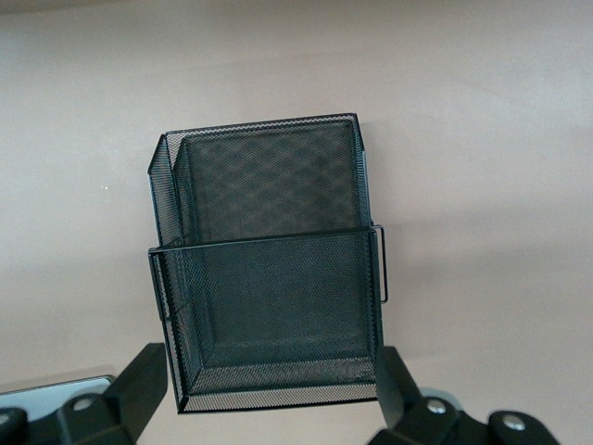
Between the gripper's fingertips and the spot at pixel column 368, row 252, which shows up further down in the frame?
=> the gripper's fingertips
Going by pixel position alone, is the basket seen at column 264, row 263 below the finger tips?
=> no
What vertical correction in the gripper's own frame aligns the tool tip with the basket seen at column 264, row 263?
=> down: 4.4 cm
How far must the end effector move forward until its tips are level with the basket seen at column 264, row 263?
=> about 37.6 cm
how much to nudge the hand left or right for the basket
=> left: 3.7 cm
